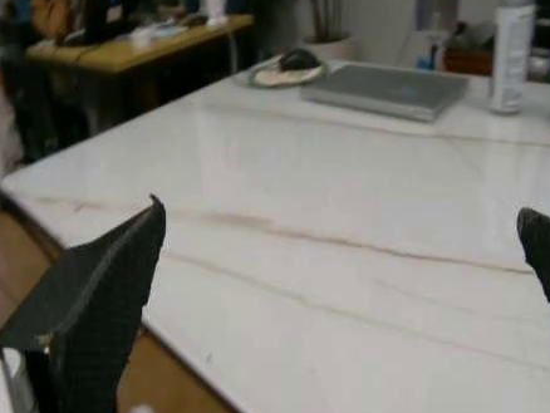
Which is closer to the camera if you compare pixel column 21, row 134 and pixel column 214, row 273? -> Pixel column 214, row 273 is the nearer one.
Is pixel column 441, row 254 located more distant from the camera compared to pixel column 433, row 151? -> nope
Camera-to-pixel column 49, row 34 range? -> About 241 cm from the camera.
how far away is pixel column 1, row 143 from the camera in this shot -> 281 cm from the camera.
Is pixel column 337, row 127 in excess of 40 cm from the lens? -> yep
